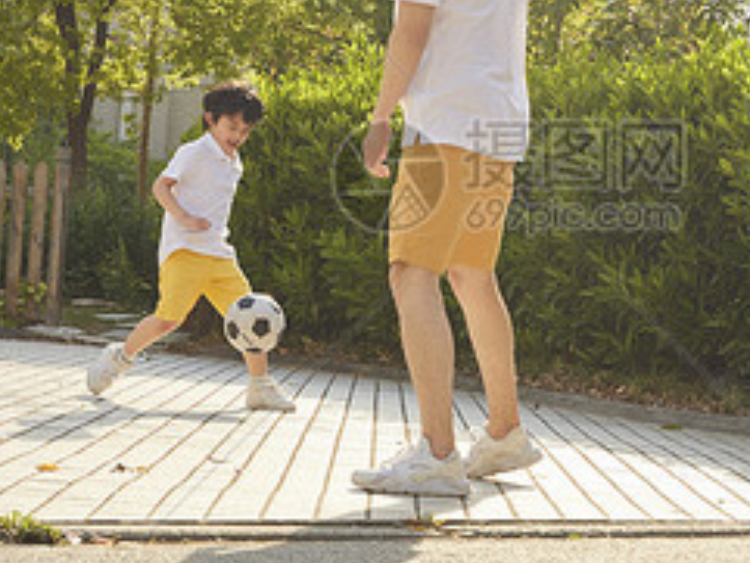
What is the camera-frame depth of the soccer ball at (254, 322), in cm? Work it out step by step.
Edge pixels: (223, 322), (286, 322)
True span across the line of sight: about 31.5 cm
Span in pixels = 286 - 223 = 63 px
Focal length: about 1630 px
Depth = focal length * true span / span in pixels = 1630 * 31.5 / 63 = 815.0 cm
